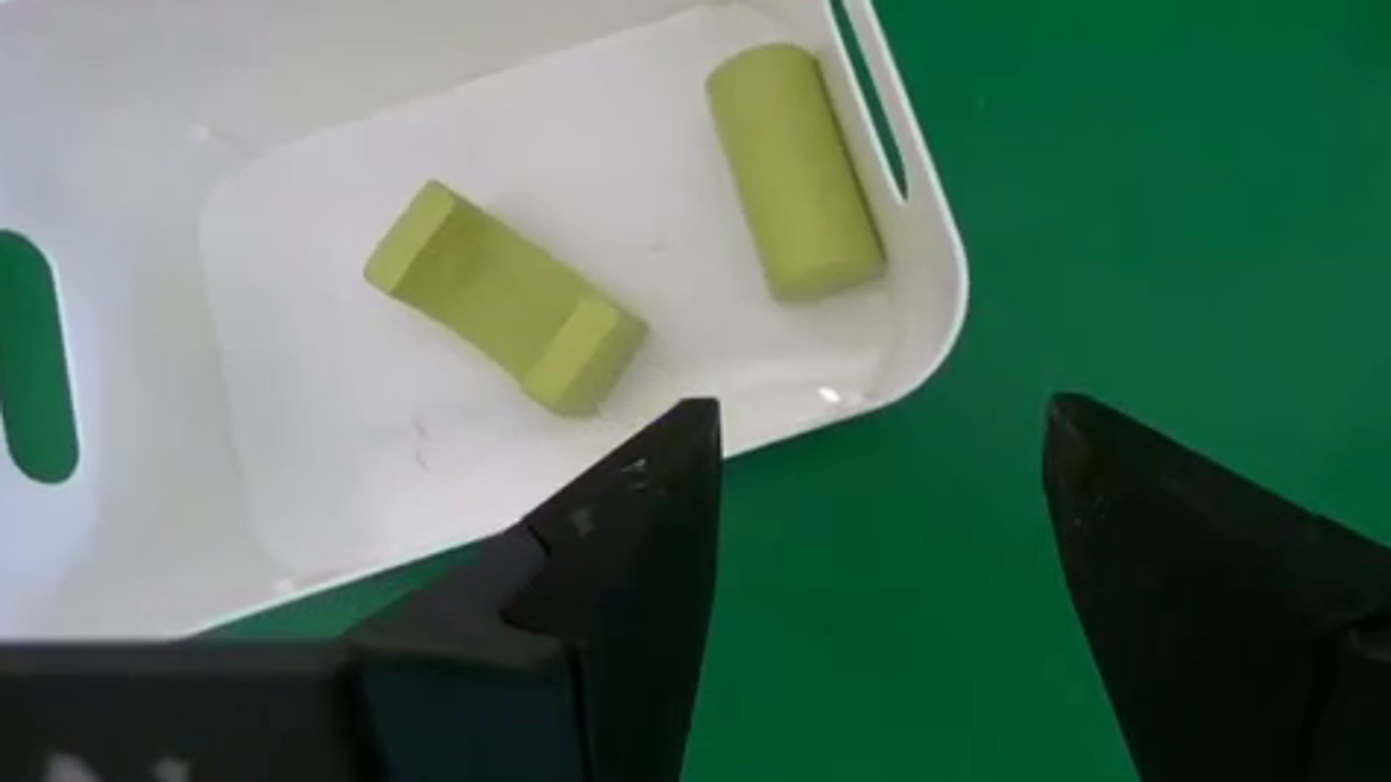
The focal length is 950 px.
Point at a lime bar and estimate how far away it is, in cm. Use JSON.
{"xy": [780, 139], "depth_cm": 23.8}
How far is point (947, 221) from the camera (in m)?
0.173
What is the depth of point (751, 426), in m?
0.249
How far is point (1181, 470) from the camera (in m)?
0.082
